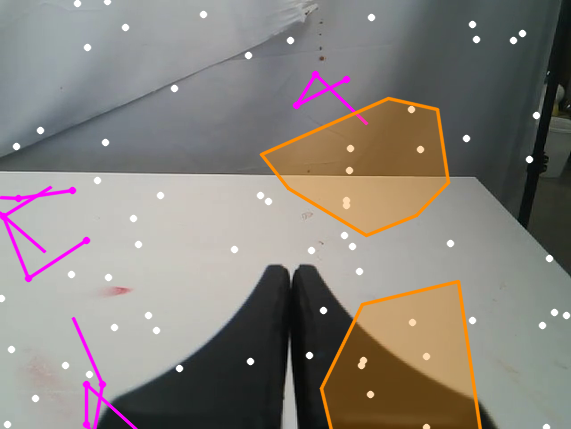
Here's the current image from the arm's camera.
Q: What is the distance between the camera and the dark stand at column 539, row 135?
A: about 93.0 centimeters
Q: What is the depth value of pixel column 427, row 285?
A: about 46.6 centimeters
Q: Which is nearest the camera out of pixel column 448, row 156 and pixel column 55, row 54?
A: pixel column 55, row 54
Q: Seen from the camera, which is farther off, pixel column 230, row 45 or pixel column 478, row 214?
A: pixel column 230, row 45
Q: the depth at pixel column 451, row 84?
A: about 94.9 centimeters
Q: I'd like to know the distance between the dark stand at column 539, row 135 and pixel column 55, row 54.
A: about 100.4 centimeters
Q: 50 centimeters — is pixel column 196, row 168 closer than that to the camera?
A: no
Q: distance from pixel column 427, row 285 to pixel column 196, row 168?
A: about 67.4 centimeters
